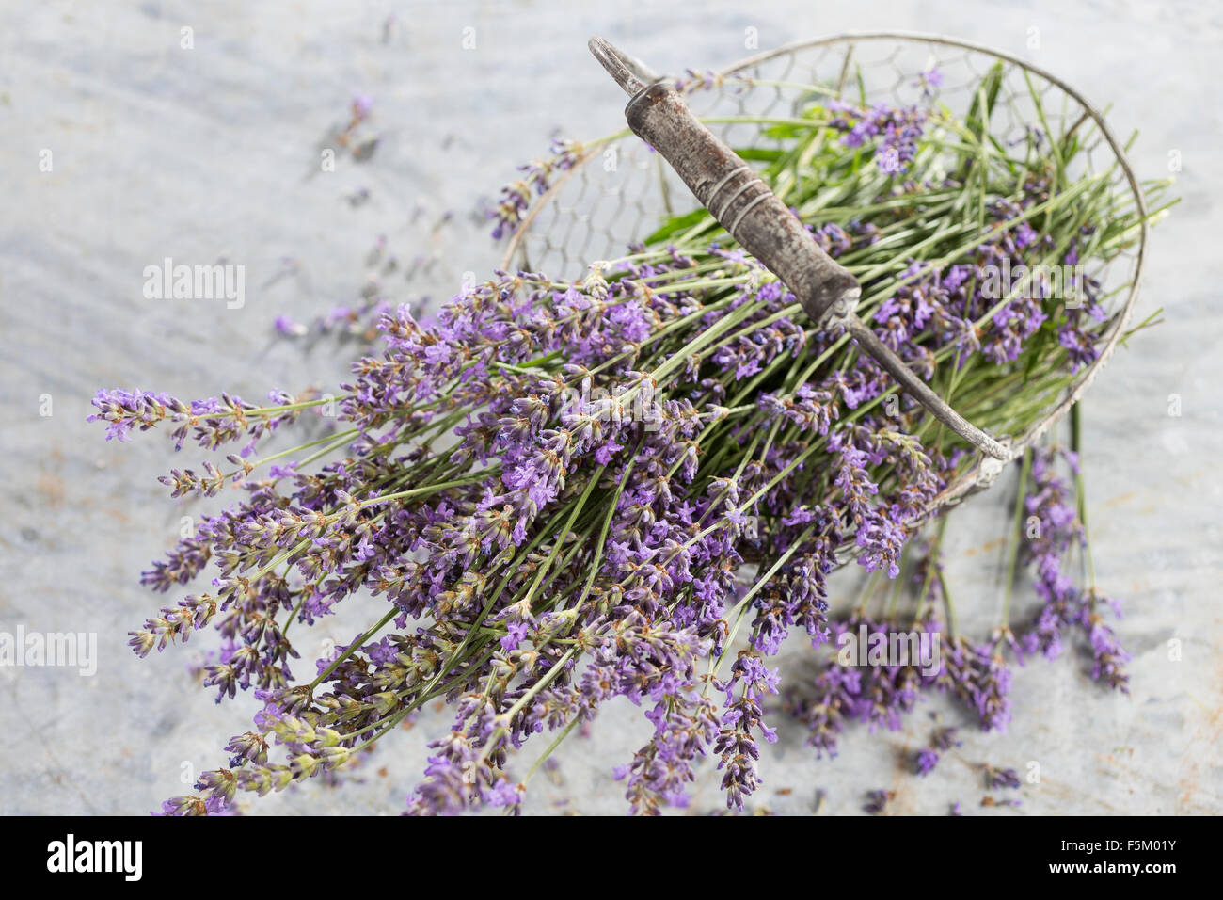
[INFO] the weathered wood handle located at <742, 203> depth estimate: 0.356 meters
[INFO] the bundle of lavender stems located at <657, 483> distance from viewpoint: 0.356 meters
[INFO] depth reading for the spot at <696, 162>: 0.361 meters
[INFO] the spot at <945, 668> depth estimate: 0.516 meters
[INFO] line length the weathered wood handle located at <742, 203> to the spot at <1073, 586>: 0.266 meters
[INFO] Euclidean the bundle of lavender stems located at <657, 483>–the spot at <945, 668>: 0.217 meters
